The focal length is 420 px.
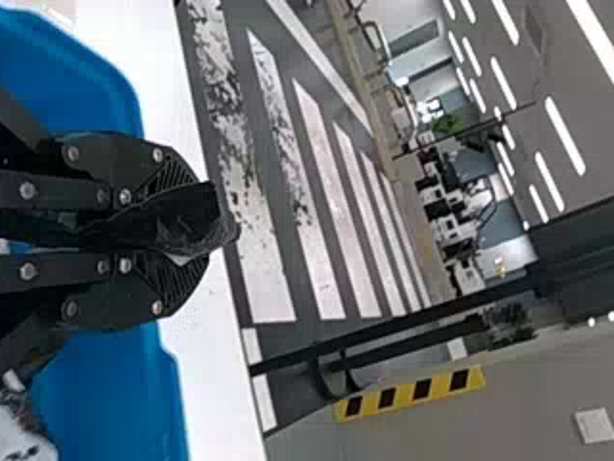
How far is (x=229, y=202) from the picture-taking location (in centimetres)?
205.5

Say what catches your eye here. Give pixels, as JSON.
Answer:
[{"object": "black packet", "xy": [164, 219]}]

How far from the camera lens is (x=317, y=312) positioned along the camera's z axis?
8.168ft

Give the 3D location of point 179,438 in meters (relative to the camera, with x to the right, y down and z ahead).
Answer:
(-0.070, 0.115, 0.234)

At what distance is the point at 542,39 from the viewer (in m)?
5.162

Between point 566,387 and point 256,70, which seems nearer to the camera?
point 566,387

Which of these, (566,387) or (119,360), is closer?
(119,360)

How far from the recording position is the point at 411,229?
699.5 cm

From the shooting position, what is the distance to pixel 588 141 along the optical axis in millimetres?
4992

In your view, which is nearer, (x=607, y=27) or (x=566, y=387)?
(x=566, y=387)

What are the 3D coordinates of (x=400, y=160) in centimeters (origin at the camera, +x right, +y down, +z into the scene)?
(160.7, -120.6, 706.3)

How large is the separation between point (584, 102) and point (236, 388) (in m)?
5.645

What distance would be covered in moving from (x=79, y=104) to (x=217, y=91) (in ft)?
7.283

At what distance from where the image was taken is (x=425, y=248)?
7264 mm

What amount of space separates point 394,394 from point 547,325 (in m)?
11.614

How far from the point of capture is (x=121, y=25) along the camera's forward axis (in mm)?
468

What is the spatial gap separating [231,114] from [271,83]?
37.96 inches

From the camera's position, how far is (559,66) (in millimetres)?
4967
